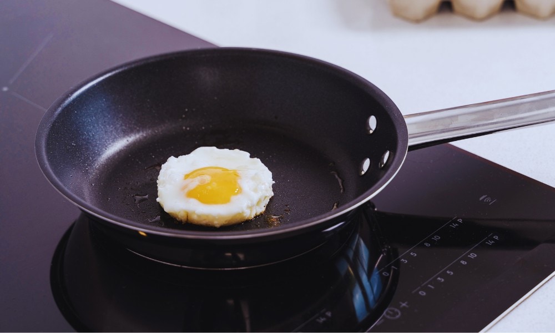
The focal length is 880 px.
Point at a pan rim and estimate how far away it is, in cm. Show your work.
Pixel: (215, 233)
Edges: (35, 150), (407, 152)
Size in the image = sqrt((407 - 35)^2 + (152 - 150)^2) = 372 px
True size: about 21.4 cm
Distance = focal length * true size / size in the image = 880 * 21.4 / 372 = 50.6 cm
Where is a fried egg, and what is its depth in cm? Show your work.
Pixel: (215, 187)
Edges: (158, 187), (271, 186)
Size in the image = sqrt((271 - 158)^2 + (187 - 186)^2) = 113 px
True size: about 7.6 cm
Distance = focal length * true size / size in the image = 880 * 7.6 / 113 = 59.2 cm
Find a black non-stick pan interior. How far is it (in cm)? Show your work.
Pixel: (222, 115)
Edges: (36, 140), (403, 129)
Size in the image = sqrt((403 - 36)^2 + (140 - 129)^2) = 367 px
True size: about 27.4 cm
Distance = focal length * true size / size in the image = 880 * 27.4 / 367 = 65.7 cm
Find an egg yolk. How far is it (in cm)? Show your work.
Pixel: (214, 185)
Edges: (185, 178), (238, 184)
Size in the image = sqrt((238 - 185)^2 + (184 - 178)^2) = 53 px
True size: about 3.6 cm
Distance = focal length * true size / size in the image = 880 * 3.6 / 53 = 59.8 cm
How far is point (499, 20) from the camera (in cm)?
85.5
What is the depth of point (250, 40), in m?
0.843
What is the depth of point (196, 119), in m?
0.693
